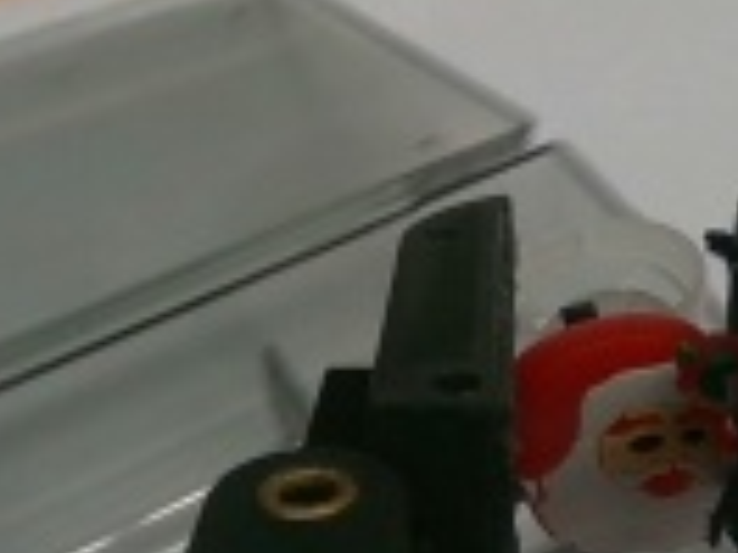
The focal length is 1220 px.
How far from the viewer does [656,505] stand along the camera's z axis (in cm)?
8.6

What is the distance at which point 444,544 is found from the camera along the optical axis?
75mm

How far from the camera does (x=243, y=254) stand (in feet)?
0.68

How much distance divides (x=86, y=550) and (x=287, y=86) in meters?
0.12

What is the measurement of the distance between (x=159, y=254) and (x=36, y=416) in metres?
0.04

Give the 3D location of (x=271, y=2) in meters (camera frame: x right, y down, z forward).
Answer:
(-0.024, -0.070, 0.314)

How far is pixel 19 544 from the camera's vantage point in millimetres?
219

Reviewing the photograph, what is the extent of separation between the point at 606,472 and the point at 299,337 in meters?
0.15

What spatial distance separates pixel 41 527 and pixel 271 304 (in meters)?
0.06

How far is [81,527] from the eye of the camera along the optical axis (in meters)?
0.22

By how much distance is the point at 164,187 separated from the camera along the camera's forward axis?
0.27 meters

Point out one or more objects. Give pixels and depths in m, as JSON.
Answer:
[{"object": "small round Santa-face trinket", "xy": [640, 432], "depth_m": 0.080}]

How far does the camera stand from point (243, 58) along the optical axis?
0.986 ft

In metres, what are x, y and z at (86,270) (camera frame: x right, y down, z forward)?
(-0.057, -0.001, 0.258)

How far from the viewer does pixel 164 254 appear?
261 millimetres
